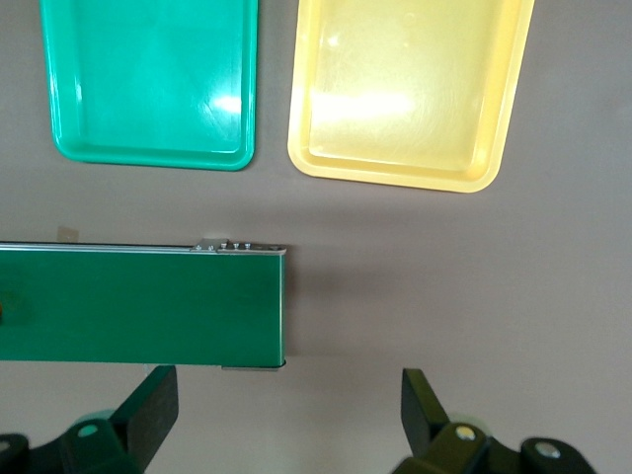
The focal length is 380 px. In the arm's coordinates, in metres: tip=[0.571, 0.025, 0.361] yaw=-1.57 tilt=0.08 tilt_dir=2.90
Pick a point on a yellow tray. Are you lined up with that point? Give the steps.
Yellow tray: pixel (405, 88)
Where the gripper would land: (312, 231)
Error right in the picture ≈ 0.119 m
Error up in the picture ≈ 0.184 m
Picture right, in the arm's axes = (cos(yaw), sin(yaw)) = (cos(-1.57), sin(-1.57)) = (0.001, -1.000)
Picture up, in the arm's axes = (-sin(yaw), cos(yaw)) = (1.000, 0.001)
Move = error right × picture right + error up × picture up = 0.119 × (0.001, -1.000) + 0.184 × (1.000, 0.001) = (0.184, -0.119) m
Goal = tip + move = (0.571, 0.025) + (0.184, -0.119) = (0.755, -0.094) m
Length of the move = √(0.184² + (-0.119)²) = 0.219 m
Lined up (within 0.02 m)? 0.219 ≥ 0.02, so no
